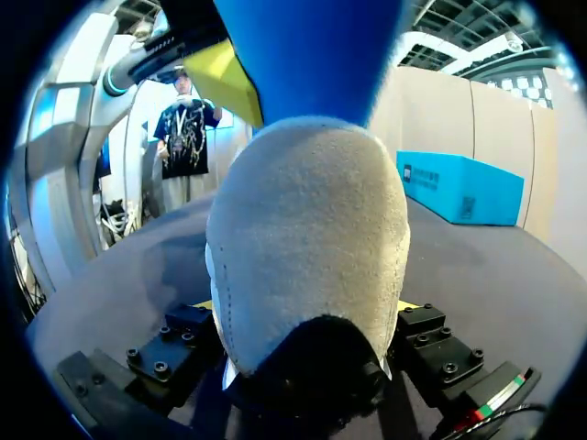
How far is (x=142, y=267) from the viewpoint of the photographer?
0.176m

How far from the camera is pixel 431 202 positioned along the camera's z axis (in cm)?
39.5

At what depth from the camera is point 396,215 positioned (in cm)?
6.0

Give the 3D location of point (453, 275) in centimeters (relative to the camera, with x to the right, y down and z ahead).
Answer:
(16.8, 5.7, 16.8)

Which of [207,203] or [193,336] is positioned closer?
[193,336]

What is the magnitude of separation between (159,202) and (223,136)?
4.155 ft

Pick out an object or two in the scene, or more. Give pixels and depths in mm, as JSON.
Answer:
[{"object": "shoe", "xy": [307, 238], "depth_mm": 54}]

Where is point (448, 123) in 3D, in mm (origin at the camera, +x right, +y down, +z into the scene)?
(1359, -975, 1271)

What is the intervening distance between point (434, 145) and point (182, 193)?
223.3 centimetres

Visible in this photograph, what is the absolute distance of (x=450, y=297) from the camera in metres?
0.138

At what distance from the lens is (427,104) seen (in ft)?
4.226

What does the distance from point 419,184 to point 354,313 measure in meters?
0.516

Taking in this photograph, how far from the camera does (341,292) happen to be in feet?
0.180

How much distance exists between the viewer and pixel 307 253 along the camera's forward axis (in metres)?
0.054

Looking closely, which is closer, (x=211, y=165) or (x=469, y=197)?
(x=469, y=197)

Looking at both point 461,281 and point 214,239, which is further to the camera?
point 461,281

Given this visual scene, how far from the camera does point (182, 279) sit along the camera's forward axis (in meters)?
0.167

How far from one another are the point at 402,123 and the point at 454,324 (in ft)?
6.203
